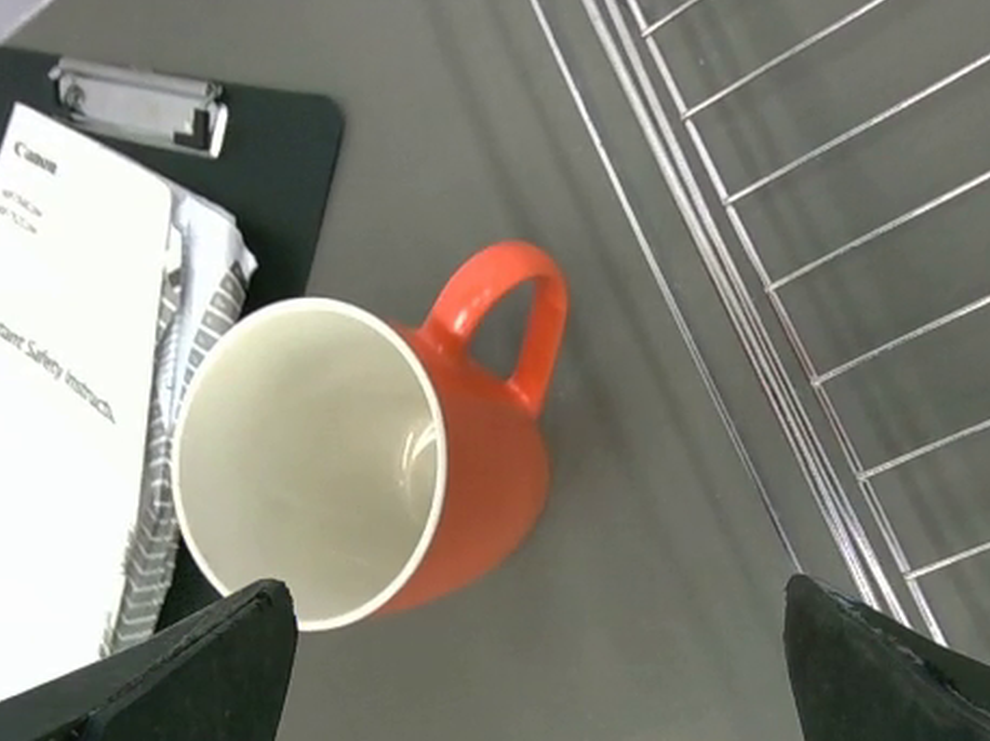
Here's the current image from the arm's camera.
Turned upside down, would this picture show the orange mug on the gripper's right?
yes
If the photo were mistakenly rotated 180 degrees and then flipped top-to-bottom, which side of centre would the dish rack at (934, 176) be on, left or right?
left
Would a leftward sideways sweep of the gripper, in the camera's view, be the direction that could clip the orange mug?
yes
